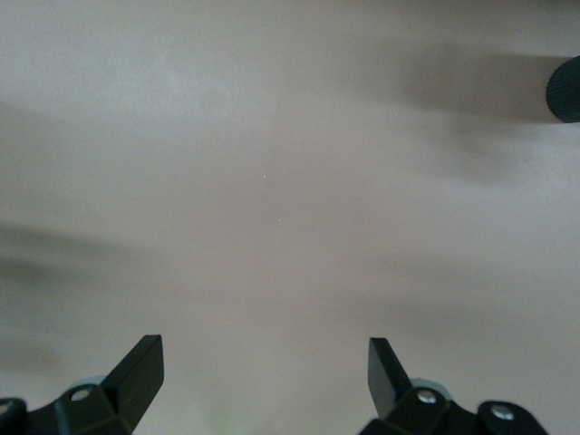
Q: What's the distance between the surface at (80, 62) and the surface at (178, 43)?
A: 163 millimeters
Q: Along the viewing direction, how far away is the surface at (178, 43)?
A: 544 millimeters
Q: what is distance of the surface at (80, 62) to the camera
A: 555 millimeters
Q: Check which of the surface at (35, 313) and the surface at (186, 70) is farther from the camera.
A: The surface at (35, 313)
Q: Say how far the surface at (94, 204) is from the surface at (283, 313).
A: 374 millimeters
